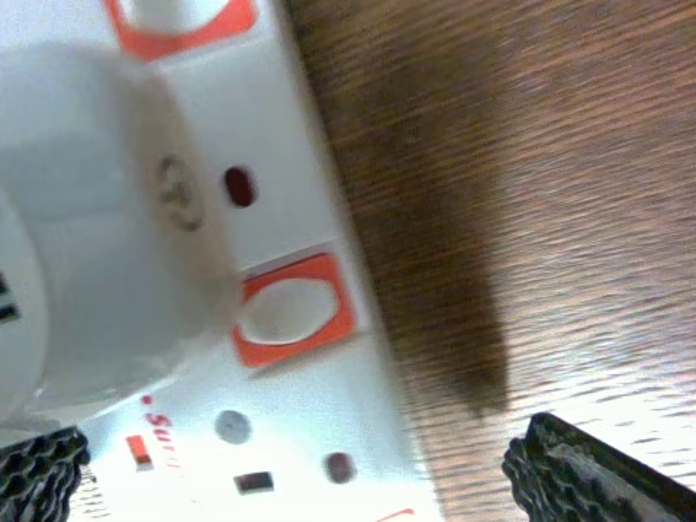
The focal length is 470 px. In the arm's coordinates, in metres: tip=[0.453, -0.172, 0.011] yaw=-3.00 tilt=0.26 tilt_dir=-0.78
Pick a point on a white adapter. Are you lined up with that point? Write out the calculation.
White adapter: at (5, 341)
Where the gripper would land: (300, 431)
Gap right in the image ≈ -0.026 m
Gap up in the image ≈ 0.034 m
Image right, in the arm's axes = (cos(yaw), sin(yaw)) = (cos(-3.00), sin(-3.00)) = (-0.990, -0.141)
Image up, in the arm's axes = (-sin(yaw), cos(yaw)) = (0.141, -0.990)
Move = gap right × image right + gap up × image up = -0.026 × (-0.990, -0.141) + 0.034 × (0.141, -0.990) = (0.031, -0.030) m
Target = tip + move = (0.453, -0.172) + (0.031, -0.030) = (0.484, -0.202) m
Length of the move = √(0.031² + (-0.030)²) = 0.043 m
Lined up (within 0.02 m)? 0.043 ≥ 0.02, so no
